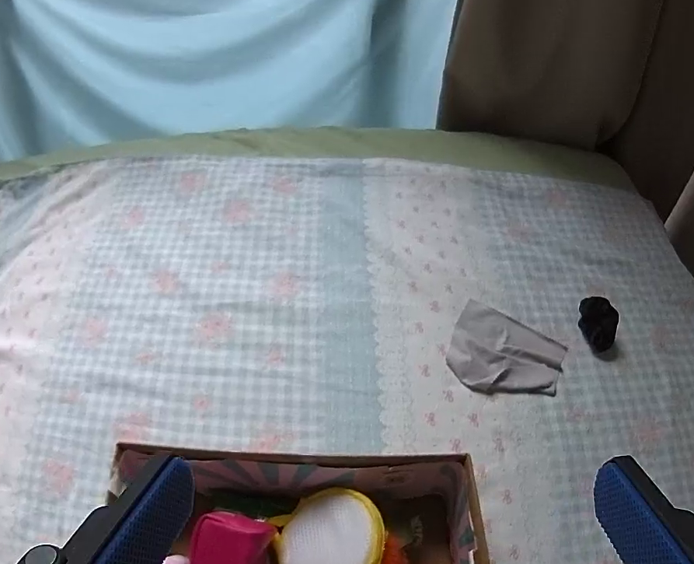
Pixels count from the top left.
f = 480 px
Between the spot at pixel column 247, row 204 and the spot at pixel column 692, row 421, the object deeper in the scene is the spot at pixel column 247, row 204.
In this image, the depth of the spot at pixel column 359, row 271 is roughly sixty-four centimetres.
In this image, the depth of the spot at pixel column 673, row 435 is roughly forty-seven centimetres.
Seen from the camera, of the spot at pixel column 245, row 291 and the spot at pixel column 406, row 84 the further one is the spot at pixel column 406, row 84.
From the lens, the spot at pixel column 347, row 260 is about sixty-five centimetres away.
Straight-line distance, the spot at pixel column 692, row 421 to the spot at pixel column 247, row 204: seventy centimetres.
